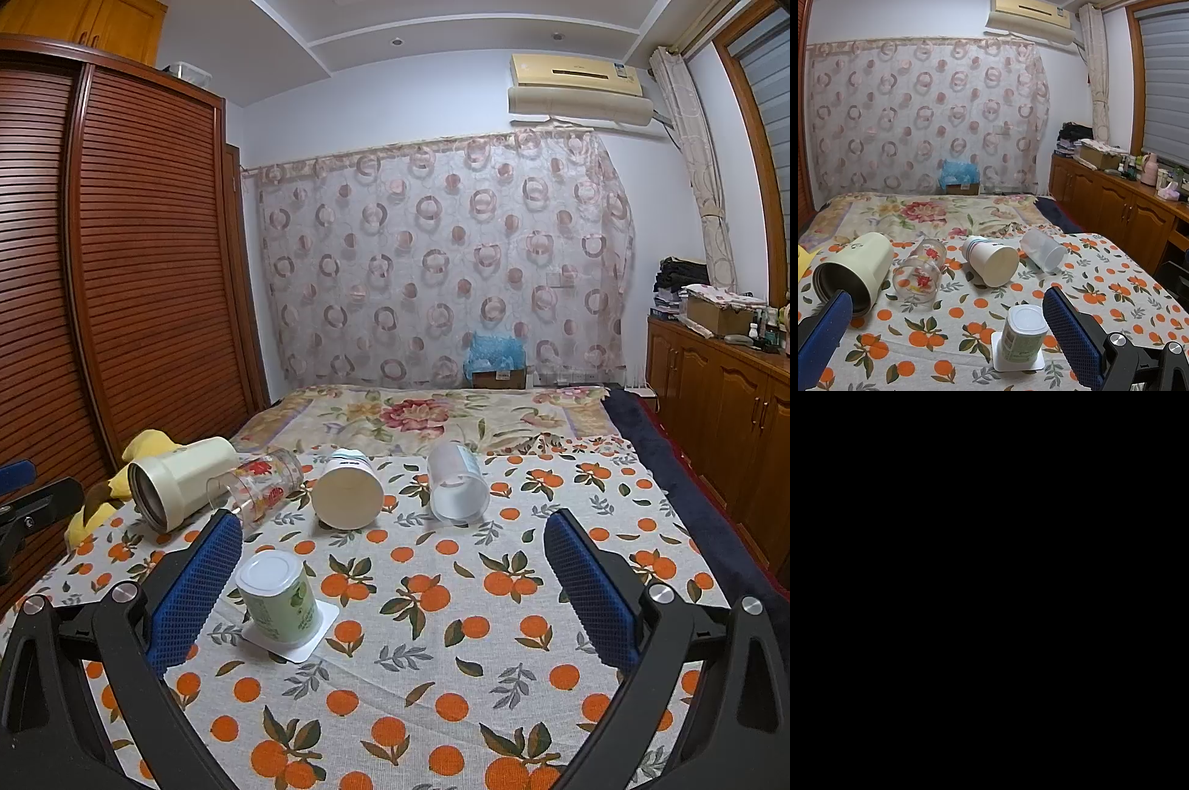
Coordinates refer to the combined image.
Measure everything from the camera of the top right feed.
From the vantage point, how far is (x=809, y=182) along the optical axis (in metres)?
1.085

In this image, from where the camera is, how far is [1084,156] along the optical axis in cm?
201.2

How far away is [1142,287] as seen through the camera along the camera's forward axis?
0.386 meters

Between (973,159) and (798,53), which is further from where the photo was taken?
(973,159)

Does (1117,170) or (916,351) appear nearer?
(916,351)

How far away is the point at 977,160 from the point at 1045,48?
1.450 metres

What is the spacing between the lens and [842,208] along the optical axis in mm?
1126

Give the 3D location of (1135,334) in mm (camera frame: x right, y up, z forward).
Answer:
(233, -197, 273)

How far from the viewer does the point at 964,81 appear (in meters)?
2.052

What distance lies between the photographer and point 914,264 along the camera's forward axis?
0.296 meters

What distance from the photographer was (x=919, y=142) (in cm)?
210.4

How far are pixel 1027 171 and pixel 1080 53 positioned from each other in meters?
1.565

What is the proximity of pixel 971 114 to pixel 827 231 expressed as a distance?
1.689 meters

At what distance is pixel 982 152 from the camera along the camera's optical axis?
2.297 metres

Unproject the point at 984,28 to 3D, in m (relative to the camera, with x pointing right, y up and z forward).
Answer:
(0.000, 1.657, 1.934)

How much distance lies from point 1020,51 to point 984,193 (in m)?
1.511

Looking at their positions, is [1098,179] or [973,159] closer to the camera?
[1098,179]
